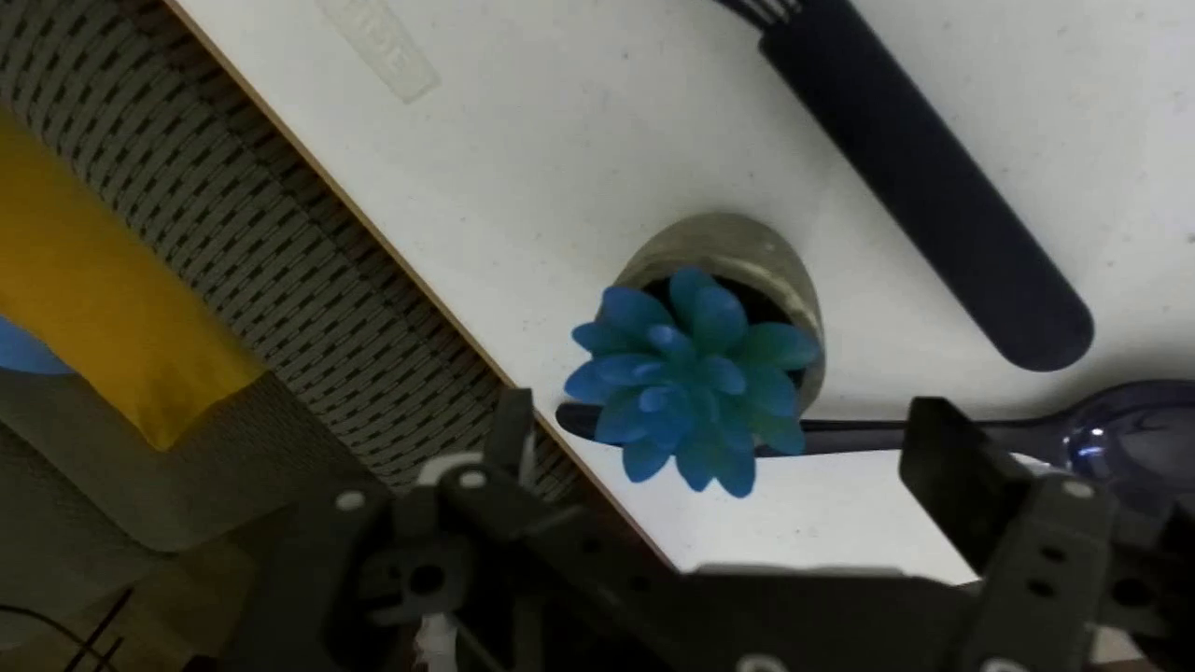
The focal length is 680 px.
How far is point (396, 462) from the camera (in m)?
0.414
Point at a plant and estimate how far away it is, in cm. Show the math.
Location: (696, 373)
Edges: (584, 363), (798, 395)
Apparent size = sqrt((798 - 584)**2 + (395 - 363)**2) = 216 px
Physical size ~ 5.4 cm
Depth = focal length * physical size / apparent size = 680 * 5.4 / 216 = 17.0 cm
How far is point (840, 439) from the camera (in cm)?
23.9
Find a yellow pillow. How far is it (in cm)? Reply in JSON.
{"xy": [102, 289], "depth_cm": 45.8}
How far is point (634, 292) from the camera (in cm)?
17.3
